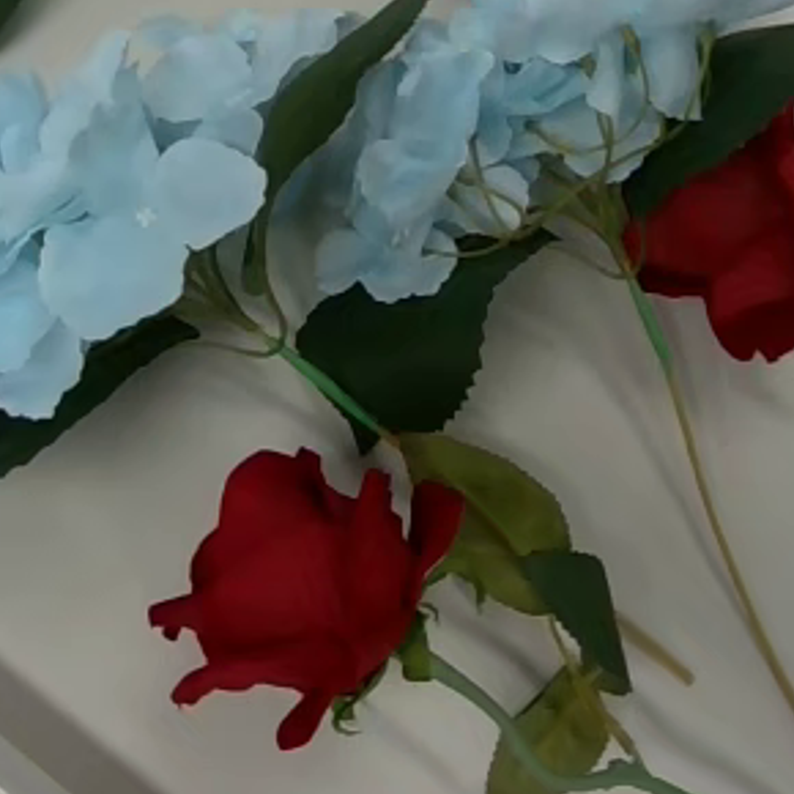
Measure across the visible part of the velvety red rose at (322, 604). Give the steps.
Real size ≈ 6.0 cm
Edges: (209, 535), (396, 649)
Apparent size = √((396 − 209)² + (649 − 535)²) = 219 px
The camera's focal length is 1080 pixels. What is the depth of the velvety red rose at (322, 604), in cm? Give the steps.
Distance from the camera = focal length × real size / apparent size = 1080 × 6.0 / 219 = 29.6 cm
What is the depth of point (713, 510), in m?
0.366
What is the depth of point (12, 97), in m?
0.292
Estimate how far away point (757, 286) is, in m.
0.332
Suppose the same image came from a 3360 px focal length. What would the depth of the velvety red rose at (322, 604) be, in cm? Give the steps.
Distance from the camera = focal length × real size / apparent size = 3360 × 6.0 / 219 = 92.1 cm
